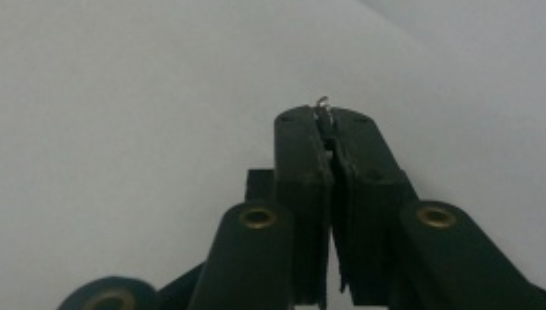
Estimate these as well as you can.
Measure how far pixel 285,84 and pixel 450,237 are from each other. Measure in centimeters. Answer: About 10.1cm.
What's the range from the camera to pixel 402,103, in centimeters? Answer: The depth is 15.2cm.
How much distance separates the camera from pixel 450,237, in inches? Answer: I'd say 2.6in.
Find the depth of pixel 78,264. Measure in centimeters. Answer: I'd say 14.3cm.
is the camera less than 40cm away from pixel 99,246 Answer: Yes.
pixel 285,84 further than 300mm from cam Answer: No.
